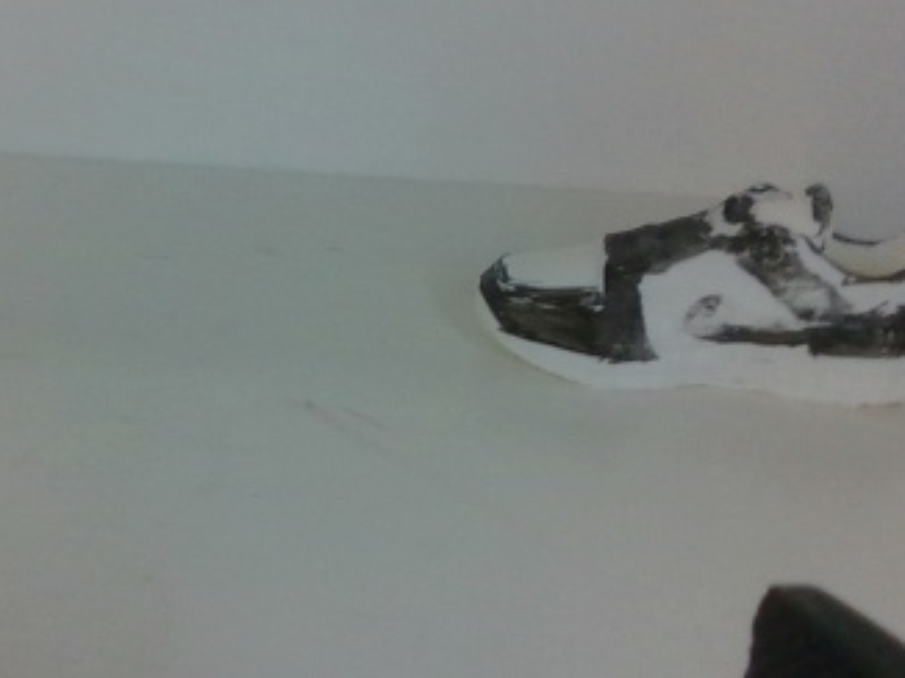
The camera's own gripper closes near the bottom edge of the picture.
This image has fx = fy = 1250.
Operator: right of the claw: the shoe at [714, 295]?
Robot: Yes
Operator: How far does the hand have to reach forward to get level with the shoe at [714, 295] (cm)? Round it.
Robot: 33
